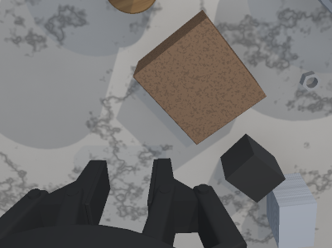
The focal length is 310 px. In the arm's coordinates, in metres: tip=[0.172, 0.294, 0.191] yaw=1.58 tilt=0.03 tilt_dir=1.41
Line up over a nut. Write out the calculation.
Nut: pixel (312, 85)
Spot straight below the gripper: (148, 93)
Offset right in the picture ≈ 0.127 m
Offset up in the picture ≈ 0.004 m
Picture right, in the arm's axes = (cos(yaw), sin(yaw)) = (cos(1.58), sin(1.58)) = (-0.009, 1.000)
Picture up, in the arm's axes = (-sin(yaw), cos(yaw)) = (-1.000, -0.009)
Move = offset right × picture right + offset up × picture up = 0.127 × (-0.009, 1.000) + 0.004 × (-1.000, -0.009) = (-0.005, 0.127) m
Target = tip + move = (0.172, 0.294) + (-0.005, 0.127) = (0.167, 0.421) m
Distance to move = √((-0.005)² + 0.127²) = 0.127 m
Lined up already (within 0.02 m)? 0.127 ≥ 0.02, so no
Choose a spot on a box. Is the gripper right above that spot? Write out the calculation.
Box: pixel (198, 79)
Spot straight below the gripper: (148, 93)
Offset right in the picture ≈ 0.037 m
Offset up in the picture ≈ 0.024 m
Picture right, in the arm's axes = (cos(yaw), sin(yaw)) = (cos(1.58), sin(1.58)) = (-0.009, 1.000)
Picture up, in the arm's axes = (-sin(yaw), cos(yaw)) = (-1.000, -0.009)
Move = offset right × picture right + offset up × picture up = 0.037 × (-0.009, 1.000) + 0.024 × (-1.000, -0.009) = (-0.024, 0.037) m
Target = tip + move = (0.172, 0.294) + (-0.024, 0.037) = (0.148, 0.331) m
Distance to move = √((-0.024)² + 0.037²) = 0.044 m
Lined up (within 0.02 m)? 0.044 ≥ 0.02, so no
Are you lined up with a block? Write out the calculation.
Block: pixel (251, 168)
Spot straight below the gripper: (148, 93)
Offset right in the picture ≈ 0.077 m
Offset up in the picture ≈ -0.052 m
Picture right, in the arm's axes = (cos(yaw), sin(yaw)) = (cos(1.58), sin(1.58)) = (-0.009, 1.000)
Picture up, in the arm's axes = (-sin(yaw), cos(yaw)) = (-1.000, -0.009)
Move = offset right × picture right + offset up × picture up = 0.077 × (-0.009, 1.000) + (-0.052) × (-1.000, -0.009) = (0.051, 0.077) m
Target = tip + move = (0.172, 0.294) + (0.051, 0.077) = (0.223, 0.371) m
Distance to move = √(0.051² + 0.077²) = 0.092 m
Lined up (within 0.02 m)? 0.092 ≥ 0.02, so no
